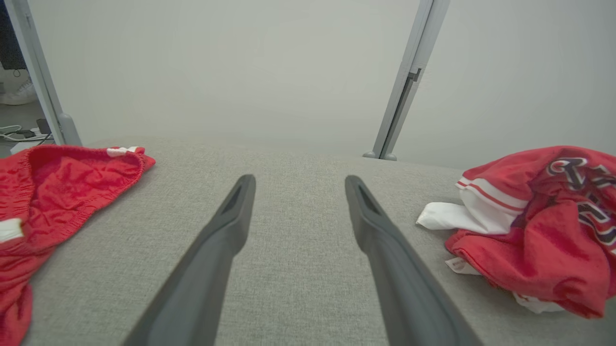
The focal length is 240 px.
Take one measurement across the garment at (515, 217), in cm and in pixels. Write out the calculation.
Physical size ≈ 14.0 cm
Edge pixels: (515, 153), (515, 301)
Apparent size = 301 - 153 = 148 px
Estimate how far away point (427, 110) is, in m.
0.669
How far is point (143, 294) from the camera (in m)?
0.180
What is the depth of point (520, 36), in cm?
56.0
